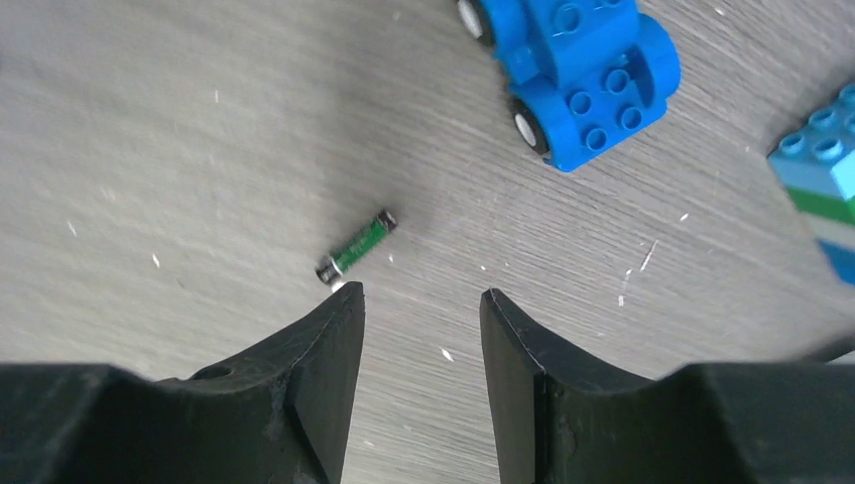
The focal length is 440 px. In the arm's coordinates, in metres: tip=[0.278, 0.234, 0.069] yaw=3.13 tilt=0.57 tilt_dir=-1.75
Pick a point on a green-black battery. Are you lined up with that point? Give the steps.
Green-black battery: at (337, 262)
Going straight down, the gripper lands at: (410, 241)
Gap right in the image ≈ -0.034 m
Gap up in the image ≈ -0.007 m
Image right, in the arm's axes = (cos(yaw), sin(yaw)) = (cos(3.13), sin(3.13)) = (-1.000, 0.012)
Image up, in the arm's axes = (-sin(yaw), cos(yaw)) = (-0.012, -1.000)
Move = gap right × image right + gap up × image up = -0.034 × (-1.000, 0.012) + (-0.007) × (-0.012, -1.000) = (0.034, 0.007) m
Goal = tip + move = (0.278, 0.234) + (0.034, 0.007) = (0.312, 0.241) m
Length of the move = √(0.034² + 0.007²) = 0.035 m
Lined up (within 0.02 m)? 0.035 ≥ 0.02, so no
